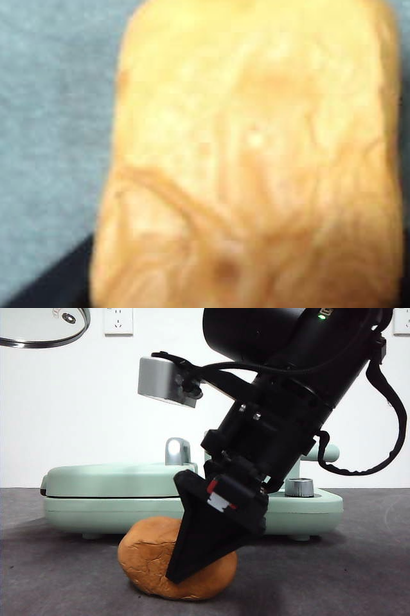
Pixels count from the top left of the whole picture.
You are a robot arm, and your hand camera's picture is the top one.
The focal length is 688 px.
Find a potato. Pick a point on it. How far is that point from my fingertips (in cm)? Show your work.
Where the fingertips would meet: at (249, 244), depth ≈ 12.3 cm
Potato: at (254, 175), depth ≈ 8.9 cm
Forward = object depth - fingertip depth = 8.9 - 12.3 = -3.4 cm
Right of the fingertips ≈ 0.0 cm
Down from the fingertips ≈ -1.7 cm
Distance = sqrt(forward^2 + right^2 + down^2) = sqrt((-3.4)^2 + 0.0^2 + (-1.7)^2) = 3.8 cm
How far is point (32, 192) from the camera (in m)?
0.143
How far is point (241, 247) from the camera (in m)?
0.086
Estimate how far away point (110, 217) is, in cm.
9.4
